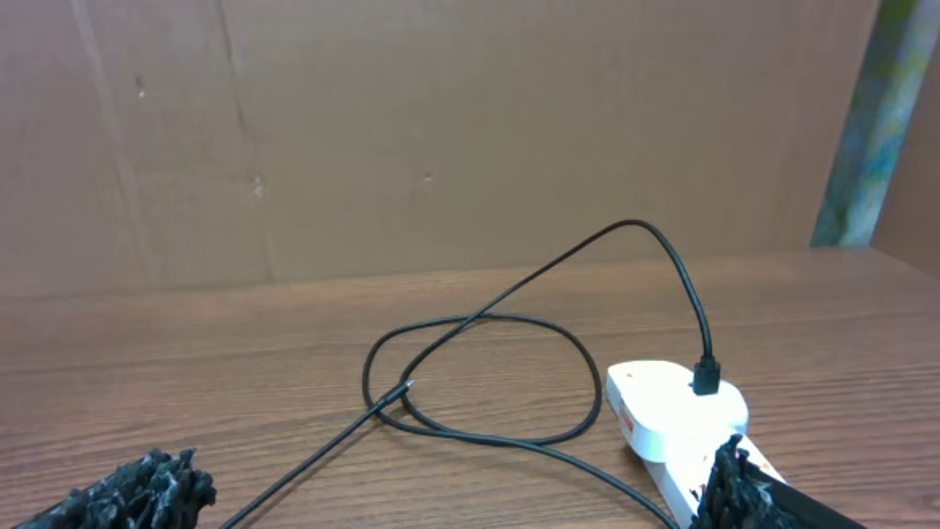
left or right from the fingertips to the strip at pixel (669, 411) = right
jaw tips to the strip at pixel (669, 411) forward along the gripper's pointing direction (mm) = 173
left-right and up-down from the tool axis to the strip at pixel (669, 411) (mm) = 123 to the right / 117 down
